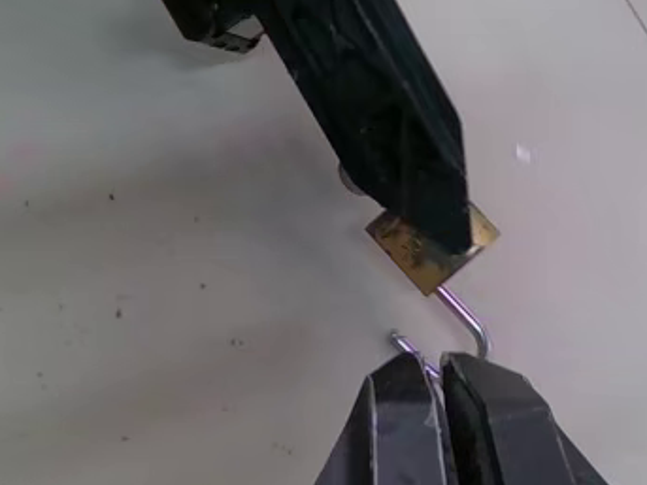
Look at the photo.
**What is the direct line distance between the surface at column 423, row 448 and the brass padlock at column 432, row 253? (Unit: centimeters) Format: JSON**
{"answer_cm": 10.6}

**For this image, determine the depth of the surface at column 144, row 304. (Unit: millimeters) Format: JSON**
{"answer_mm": 159}

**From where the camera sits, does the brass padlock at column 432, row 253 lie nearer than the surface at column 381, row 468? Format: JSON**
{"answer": false}

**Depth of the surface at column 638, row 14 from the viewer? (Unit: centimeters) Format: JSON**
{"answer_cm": 29.8}

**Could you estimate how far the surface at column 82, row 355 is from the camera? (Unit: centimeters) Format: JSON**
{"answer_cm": 14.8}

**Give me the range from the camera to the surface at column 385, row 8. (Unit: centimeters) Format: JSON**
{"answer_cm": 15.9}

